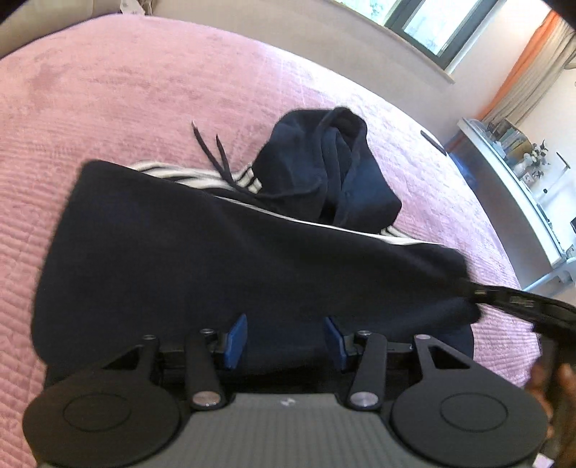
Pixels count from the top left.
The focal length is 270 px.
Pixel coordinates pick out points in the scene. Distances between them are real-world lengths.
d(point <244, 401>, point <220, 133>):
42.3 cm
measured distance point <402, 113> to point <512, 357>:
134.1 cm
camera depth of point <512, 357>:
44.5 cm
